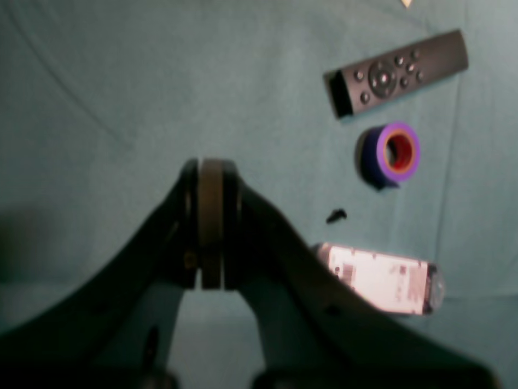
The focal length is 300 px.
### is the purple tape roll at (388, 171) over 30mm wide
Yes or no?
Yes.

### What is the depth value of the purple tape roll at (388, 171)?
24.9cm.

